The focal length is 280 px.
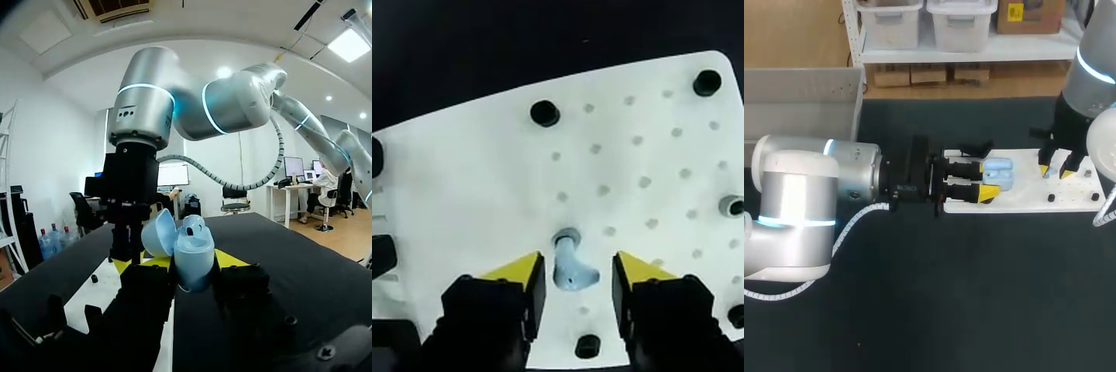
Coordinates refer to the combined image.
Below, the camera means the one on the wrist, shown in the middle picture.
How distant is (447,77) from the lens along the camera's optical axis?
15.7 centimetres

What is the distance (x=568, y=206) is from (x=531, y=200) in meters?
0.019

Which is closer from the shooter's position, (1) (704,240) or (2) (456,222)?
(1) (704,240)

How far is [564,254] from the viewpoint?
111 mm

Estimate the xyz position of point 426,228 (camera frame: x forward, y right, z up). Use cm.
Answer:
(15.3, -7.8, -2.7)

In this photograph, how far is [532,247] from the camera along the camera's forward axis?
0.139m

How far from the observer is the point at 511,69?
146mm

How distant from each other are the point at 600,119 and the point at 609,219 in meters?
0.047

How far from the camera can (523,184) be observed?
139mm

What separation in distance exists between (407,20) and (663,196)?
21.7 centimetres

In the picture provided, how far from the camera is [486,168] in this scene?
0.144 metres

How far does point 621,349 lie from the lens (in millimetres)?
130

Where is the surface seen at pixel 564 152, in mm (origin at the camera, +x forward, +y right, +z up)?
(134, 3, 16)

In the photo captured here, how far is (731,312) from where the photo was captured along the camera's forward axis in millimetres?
115

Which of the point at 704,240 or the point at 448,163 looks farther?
the point at 448,163

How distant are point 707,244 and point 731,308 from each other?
1.59 inches

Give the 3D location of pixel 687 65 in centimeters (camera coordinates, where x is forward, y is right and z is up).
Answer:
(11.9, 6.3, 5.9)

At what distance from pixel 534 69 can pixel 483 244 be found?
97 millimetres

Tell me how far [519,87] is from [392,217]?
0.115 m

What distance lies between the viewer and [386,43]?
0.568 ft
